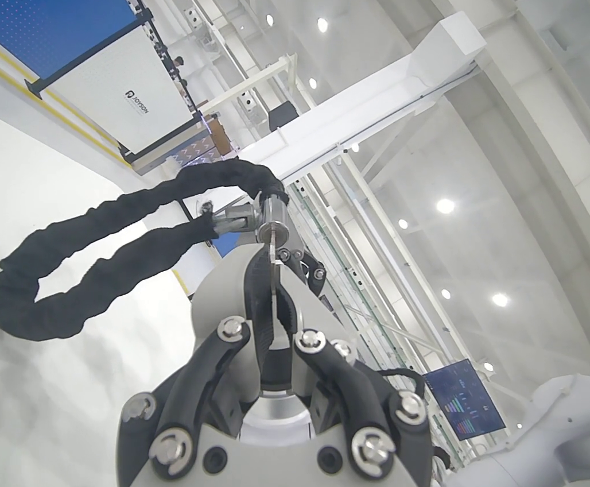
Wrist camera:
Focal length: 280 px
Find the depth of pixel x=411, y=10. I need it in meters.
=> approx. 3.68 meters
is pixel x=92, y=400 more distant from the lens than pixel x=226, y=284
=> yep
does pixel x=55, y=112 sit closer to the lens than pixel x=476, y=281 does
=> yep
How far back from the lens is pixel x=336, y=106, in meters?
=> approx. 3.74 meters
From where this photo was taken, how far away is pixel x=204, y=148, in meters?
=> approx. 3.84 meters
